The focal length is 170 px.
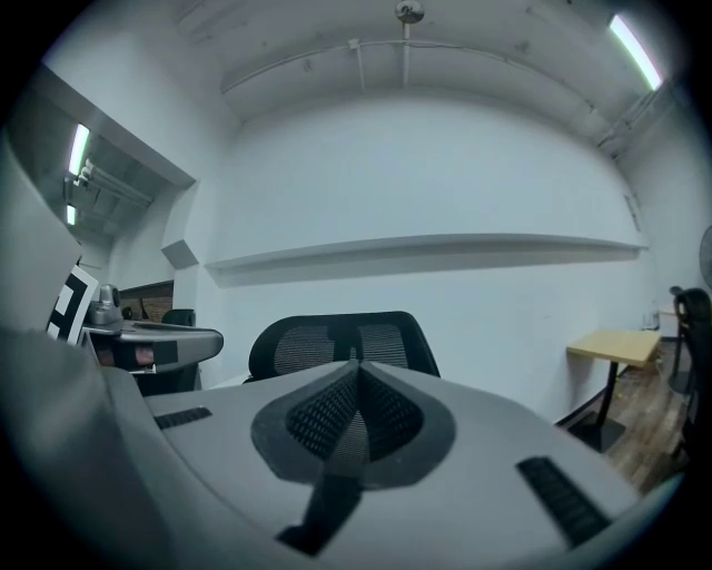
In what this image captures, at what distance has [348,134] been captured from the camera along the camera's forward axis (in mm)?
891

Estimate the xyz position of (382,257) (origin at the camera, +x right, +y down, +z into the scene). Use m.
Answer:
(0.129, -0.128, 0.863)

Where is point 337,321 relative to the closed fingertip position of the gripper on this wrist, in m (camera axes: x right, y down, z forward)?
(-0.034, 0.027, 0.231)

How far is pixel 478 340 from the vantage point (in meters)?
0.736

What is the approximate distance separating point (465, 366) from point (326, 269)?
2.962ft

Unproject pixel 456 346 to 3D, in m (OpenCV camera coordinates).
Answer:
(0.504, 0.329, 0.749)

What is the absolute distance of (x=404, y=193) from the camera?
77.4cm

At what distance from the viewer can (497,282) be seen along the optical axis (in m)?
0.757

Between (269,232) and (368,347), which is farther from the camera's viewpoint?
(269,232)

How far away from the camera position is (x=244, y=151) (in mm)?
1028

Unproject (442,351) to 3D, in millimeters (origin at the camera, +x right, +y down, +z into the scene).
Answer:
(427, 348, 758)

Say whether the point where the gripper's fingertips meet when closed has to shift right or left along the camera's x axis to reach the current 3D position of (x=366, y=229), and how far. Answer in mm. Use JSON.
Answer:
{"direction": "right", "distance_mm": 50}

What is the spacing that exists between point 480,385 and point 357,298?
2.701 feet

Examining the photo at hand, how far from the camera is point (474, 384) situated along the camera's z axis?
0.704m

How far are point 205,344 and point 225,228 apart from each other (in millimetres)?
1149

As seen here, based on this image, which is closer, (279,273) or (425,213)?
(425,213)

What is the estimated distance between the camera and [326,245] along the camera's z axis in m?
0.800

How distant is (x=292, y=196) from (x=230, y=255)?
1.676ft

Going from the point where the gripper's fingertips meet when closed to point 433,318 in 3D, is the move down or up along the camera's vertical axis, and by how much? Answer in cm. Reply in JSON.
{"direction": "down", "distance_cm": 13.1}

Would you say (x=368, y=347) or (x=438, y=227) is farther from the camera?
(x=438, y=227)

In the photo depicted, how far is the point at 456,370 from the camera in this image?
0.732 meters

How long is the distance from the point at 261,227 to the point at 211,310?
675mm

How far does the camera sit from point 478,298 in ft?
2.505

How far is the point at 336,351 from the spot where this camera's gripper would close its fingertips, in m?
0.212

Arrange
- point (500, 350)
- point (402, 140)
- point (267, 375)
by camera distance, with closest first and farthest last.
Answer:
point (267, 375) < point (500, 350) < point (402, 140)

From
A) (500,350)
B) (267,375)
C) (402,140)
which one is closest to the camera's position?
(267,375)

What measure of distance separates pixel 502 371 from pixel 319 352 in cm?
101.4
